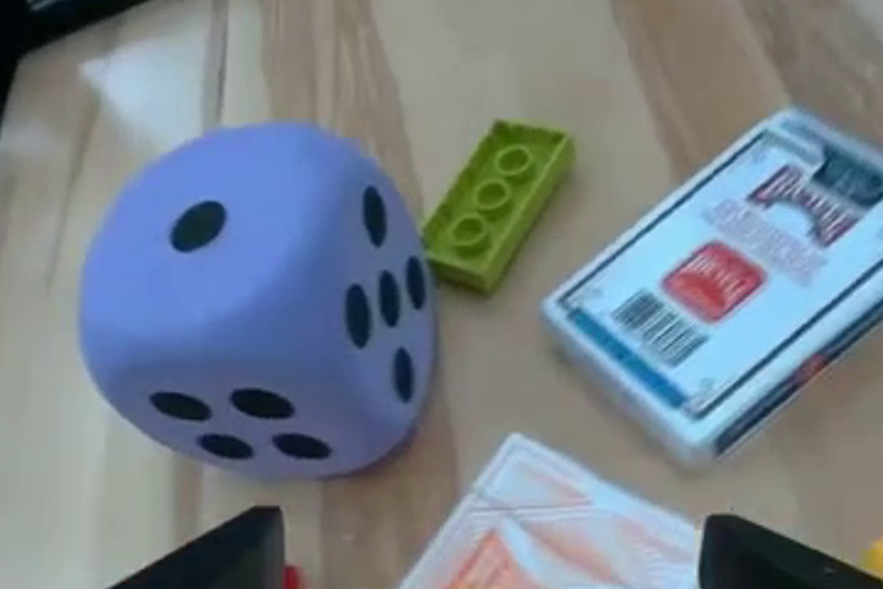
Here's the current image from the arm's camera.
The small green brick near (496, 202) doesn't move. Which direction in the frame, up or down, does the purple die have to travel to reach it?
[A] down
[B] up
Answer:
B
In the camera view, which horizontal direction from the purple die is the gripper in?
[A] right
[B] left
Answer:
A
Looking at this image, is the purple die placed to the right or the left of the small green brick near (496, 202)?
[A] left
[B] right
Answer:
A
